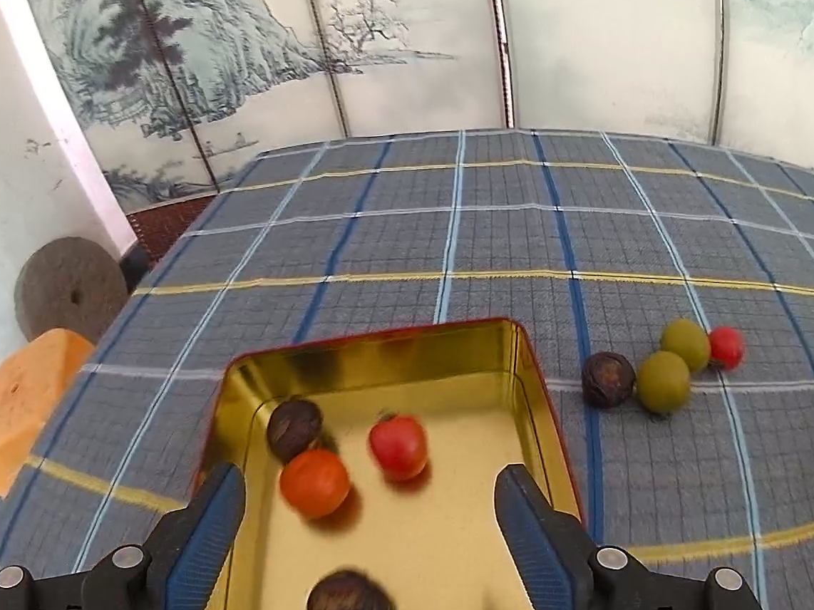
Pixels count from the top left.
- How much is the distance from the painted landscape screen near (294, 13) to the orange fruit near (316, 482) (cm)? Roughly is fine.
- approx. 116 centimeters
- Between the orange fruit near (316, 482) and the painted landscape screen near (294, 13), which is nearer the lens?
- the orange fruit
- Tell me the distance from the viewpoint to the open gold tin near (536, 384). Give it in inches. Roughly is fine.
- approx. 8 inches
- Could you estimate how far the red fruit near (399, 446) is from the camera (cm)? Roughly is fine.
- approx. 22 centimeters
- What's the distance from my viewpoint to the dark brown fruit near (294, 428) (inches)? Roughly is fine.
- approx. 10 inches
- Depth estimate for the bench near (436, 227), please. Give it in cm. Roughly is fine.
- approx. 40 centimeters
